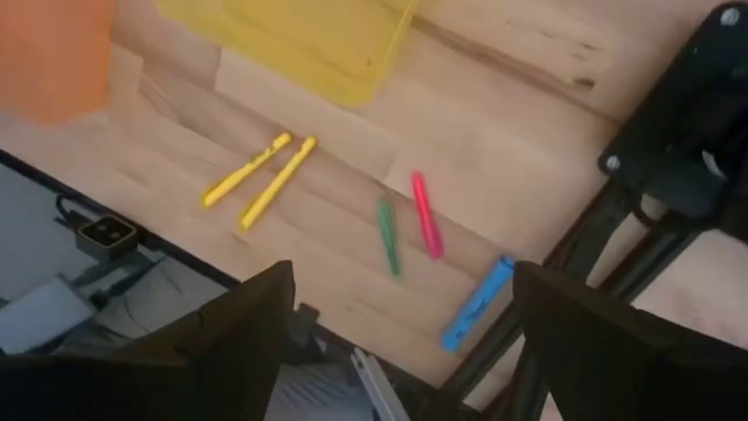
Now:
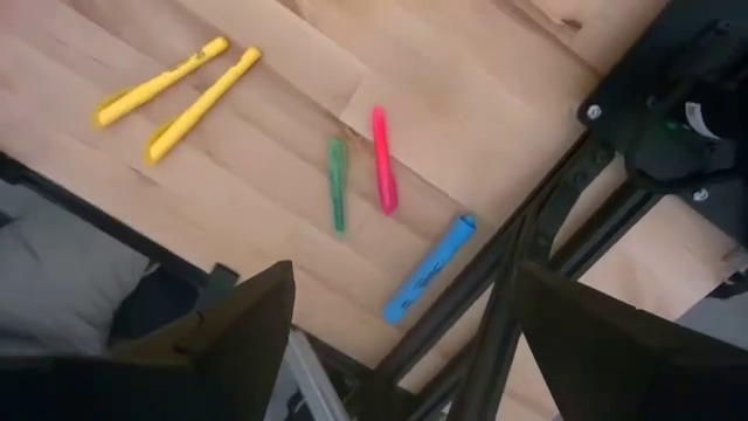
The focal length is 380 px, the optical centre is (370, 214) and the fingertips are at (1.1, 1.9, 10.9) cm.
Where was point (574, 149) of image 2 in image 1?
[602, 191]
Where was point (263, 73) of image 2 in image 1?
[320, 154]
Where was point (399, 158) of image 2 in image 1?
[439, 211]
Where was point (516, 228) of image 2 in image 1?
[552, 267]
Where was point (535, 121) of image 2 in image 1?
[559, 170]
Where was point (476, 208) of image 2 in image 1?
[514, 251]
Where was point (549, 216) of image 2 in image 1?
[584, 255]
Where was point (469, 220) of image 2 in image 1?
[508, 262]
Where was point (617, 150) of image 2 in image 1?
[644, 194]
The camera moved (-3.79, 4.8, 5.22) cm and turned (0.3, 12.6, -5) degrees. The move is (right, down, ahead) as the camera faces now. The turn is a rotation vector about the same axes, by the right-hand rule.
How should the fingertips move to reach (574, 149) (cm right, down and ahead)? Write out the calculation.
Match in image 1: (602, 191)
Lens distortion: small
With the camera's turn undone = (602, 191) rotated by (-0.3, -12.6, 5) degrees = (500, 210)
Parallax in x = 500 - 574 = -74 px
Pixels from centre = 500 - 370 = 130 px
Depth = (focal length * move right - pixels from centre * move ahead) / parallax = (380 * (-3.79) - 130 * 5.22) / (-74) = (-1440.2 - 678.6) / (-74) = -2118.8 / (-74) = 28.6 cm
Right of the camera ~ 15.6 cm
Down from the camera ~ -4.9 cm
From the fingertips = (right, down, depth) - fingertips = (15.6, -4.9, 28.6) - (1.1, 1.9, 10.9) = (14.5, -6.8, 17.7) cm
Is that point where the fingertips would close? no
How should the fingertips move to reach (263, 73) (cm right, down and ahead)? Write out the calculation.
Match in image 1: (320, 154)
Lens distortion: small
With the camera's turn undone = (320, 154) rotated by (-0.3, -12.6, 5) degrees = (237, 145)
Parallax in y = 145 - 73 = 72 px
Pixels from centre = 145 - 214 = -69 px
Depth = (focal length * move down - pixels from centre * move ahead) / parallax = (380 * 4.8 - (-69) * 5.22) / 72 = (1824 - (-360.18)) / 72 = 2184.18 / 72 = 30.3 cm
Right of the camera = (x - centre x) * depth / focal length = (263 - 370) * 30.3 / 380 = -8.5 cm
Down from the camera = (y - centre y) * depth / focal length = (73 - 214) * 30.3 / 380 = -11.2 cm
From the fingertips = (right, down, depth) - fingertips = (-8.5, -11.2, 30.3) - (1.1, 1.9, 10.9) = (-9.6, -13.1, 19.4) cm
Is that point where the fingertips would close? no
